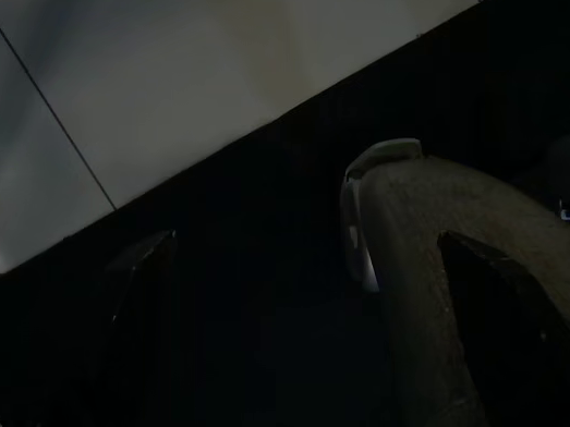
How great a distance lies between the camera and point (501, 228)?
138 millimetres

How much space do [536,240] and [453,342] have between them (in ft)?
0.150

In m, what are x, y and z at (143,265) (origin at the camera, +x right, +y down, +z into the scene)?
(-0.029, 0.011, 0.090)

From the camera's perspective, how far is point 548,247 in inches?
4.97

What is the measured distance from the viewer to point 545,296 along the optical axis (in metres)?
0.081

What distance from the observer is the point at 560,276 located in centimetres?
11.6

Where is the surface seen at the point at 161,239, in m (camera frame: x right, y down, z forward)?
(-0.030, 0.006, 0.107)

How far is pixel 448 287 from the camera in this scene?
0.363 ft

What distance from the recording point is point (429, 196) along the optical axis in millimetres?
165

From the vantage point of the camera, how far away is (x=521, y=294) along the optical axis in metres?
0.080

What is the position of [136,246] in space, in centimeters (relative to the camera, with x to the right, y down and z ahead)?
(-3.5, 0.8, 10.3)

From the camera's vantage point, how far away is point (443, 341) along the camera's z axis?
11.1 centimetres

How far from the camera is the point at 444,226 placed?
0.144 metres
